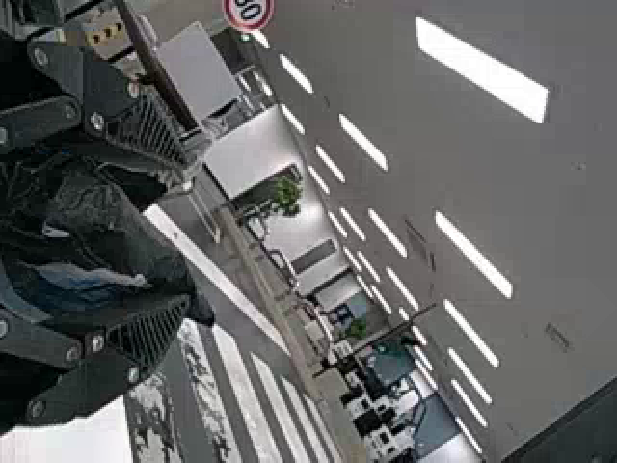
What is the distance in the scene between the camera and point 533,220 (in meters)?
3.247

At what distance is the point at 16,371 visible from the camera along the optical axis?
0.440ft

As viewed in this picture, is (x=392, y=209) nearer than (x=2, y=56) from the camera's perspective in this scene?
No

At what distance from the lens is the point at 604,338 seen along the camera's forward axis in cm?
320.9

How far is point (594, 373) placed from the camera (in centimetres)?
365.1

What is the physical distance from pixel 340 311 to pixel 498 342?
3.579m

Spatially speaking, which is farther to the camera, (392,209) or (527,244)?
(392,209)

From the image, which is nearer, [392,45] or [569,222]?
[569,222]

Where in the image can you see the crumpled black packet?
[91,238]

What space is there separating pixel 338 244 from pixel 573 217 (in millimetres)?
6220

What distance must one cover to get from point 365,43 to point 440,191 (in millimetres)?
1748

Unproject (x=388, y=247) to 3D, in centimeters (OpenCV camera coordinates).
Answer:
(144.6, 29.6, 750.8)

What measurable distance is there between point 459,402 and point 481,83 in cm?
727.4

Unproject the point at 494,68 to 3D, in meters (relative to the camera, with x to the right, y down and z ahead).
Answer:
(1.182, -1.035, 2.600)

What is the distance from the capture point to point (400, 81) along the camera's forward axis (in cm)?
397.8

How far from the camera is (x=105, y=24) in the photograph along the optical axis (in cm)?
448.2

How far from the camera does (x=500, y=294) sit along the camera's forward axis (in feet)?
15.290

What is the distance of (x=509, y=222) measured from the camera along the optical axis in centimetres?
358.4
